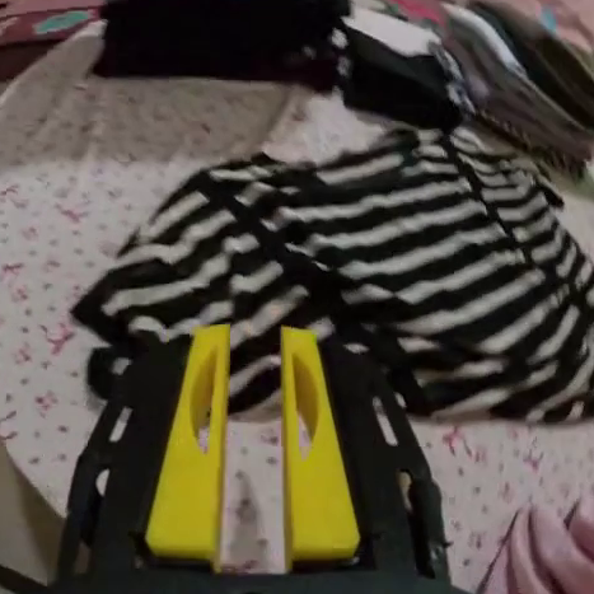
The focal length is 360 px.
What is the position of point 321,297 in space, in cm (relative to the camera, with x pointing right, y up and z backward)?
(2.2, 0.0, -32.5)

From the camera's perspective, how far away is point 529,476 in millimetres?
286

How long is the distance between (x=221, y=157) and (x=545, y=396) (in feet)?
1.473

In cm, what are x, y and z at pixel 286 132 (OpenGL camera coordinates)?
(-1.0, 21.9, -45.5)

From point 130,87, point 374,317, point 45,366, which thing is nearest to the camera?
point 45,366

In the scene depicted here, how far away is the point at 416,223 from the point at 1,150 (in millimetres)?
541

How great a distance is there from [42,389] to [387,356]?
0.296 meters

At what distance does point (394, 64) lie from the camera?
507 millimetres

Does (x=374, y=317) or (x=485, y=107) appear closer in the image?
(x=374, y=317)

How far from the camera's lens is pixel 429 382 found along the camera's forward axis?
307 millimetres

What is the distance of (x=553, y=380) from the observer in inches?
13.28

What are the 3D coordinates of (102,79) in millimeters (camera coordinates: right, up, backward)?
(-295, 355, -459)

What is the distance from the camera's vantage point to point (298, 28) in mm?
458

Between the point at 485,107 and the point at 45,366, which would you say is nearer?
the point at 45,366

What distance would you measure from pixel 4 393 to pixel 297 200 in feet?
1.110

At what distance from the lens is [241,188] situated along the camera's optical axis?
14.67 inches

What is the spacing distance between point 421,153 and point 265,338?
0.375 m

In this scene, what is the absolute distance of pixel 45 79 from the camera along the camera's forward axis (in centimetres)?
44.7

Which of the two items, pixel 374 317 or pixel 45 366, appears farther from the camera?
pixel 374 317

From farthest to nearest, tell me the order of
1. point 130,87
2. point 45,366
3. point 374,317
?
point 130,87, point 374,317, point 45,366

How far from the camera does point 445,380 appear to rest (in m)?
0.309

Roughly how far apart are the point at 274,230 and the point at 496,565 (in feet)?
1.262

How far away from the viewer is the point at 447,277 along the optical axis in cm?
37.5
